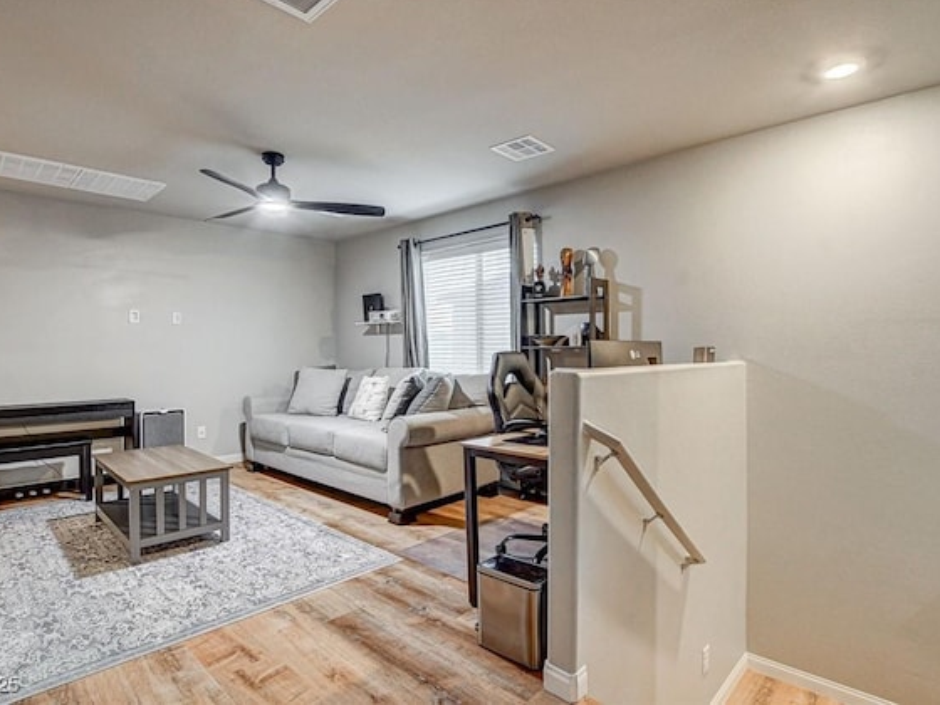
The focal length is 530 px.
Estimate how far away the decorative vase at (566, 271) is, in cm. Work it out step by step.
Edge pixels: (566, 247), (566, 296)
True size: about 36.5 cm
Apparent size = 296 - 247 = 49 px
Distance from the camera = focal length * true size / apparent size = 530 * 36.5 / 49 = 394.8 cm
